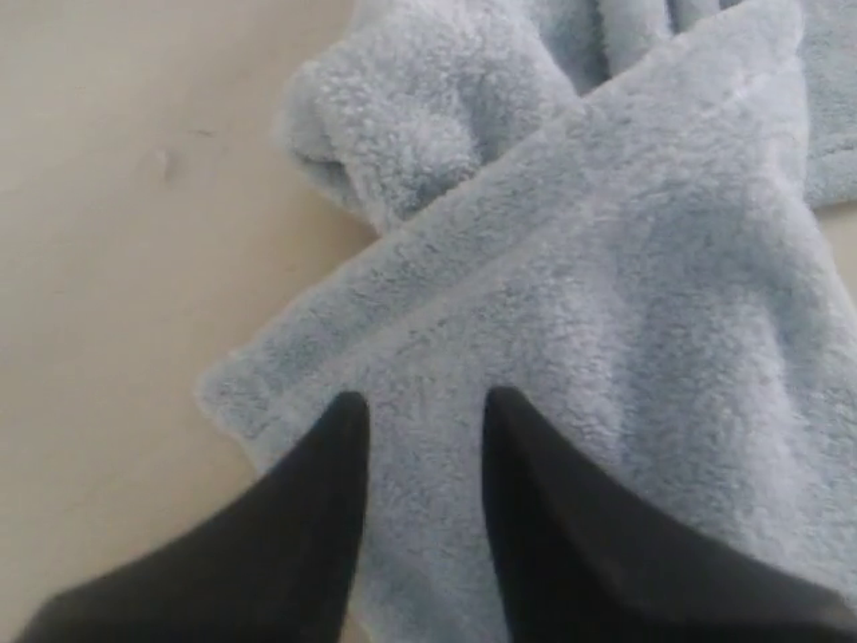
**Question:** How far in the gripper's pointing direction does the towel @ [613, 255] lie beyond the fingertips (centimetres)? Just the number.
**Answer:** 5.6

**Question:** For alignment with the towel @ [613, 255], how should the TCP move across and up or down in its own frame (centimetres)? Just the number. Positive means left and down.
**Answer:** -4.5, -2.3

